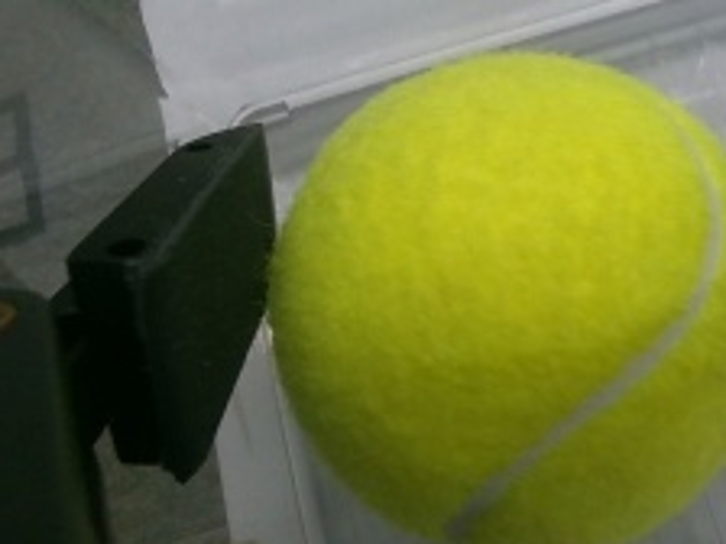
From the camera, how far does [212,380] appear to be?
0.090m

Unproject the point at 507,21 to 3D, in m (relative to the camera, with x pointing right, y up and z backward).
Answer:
(0.031, 0.054, -0.147)

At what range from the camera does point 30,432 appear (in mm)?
65

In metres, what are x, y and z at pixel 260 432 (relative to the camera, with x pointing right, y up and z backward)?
(-0.019, -0.031, -0.143)

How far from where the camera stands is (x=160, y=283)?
78 mm

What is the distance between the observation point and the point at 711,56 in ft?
0.443

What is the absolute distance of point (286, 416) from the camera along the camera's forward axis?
14.3 centimetres

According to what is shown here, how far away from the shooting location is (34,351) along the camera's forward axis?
74mm

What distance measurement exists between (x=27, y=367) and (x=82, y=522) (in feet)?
0.067

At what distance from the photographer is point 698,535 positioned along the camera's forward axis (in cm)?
12.1

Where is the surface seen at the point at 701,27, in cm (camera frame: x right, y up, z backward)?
(7.1, 5.1, -13.6)

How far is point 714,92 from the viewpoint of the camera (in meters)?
0.134

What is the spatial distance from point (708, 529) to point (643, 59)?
0.093 meters

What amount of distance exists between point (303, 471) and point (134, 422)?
0.205 feet

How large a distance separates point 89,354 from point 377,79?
0.317ft

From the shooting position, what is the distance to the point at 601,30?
141 millimetres

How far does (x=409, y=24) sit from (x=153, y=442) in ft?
0.352
